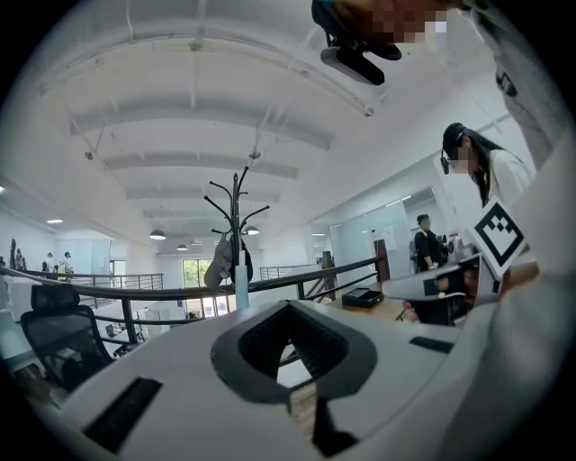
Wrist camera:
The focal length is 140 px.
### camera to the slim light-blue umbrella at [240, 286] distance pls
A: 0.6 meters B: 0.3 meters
A

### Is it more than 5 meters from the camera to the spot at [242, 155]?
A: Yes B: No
B

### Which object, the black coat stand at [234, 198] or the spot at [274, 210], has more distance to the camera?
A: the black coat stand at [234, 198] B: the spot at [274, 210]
B

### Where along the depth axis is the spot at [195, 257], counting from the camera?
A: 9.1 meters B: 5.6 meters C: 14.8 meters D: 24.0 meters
B

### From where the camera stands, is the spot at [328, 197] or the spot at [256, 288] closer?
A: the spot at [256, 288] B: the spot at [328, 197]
A

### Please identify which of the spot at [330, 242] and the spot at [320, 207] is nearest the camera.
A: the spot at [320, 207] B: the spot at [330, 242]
A

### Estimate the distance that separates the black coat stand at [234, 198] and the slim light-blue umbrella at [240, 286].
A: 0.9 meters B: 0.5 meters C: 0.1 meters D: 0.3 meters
B

